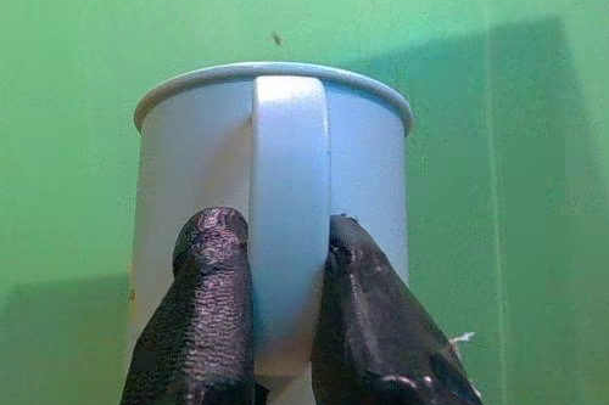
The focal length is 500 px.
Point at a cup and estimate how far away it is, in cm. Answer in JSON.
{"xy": [291, 144], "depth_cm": 8.3}
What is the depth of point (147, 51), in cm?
38.0
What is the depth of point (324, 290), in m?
0.079
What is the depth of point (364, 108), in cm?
11.9
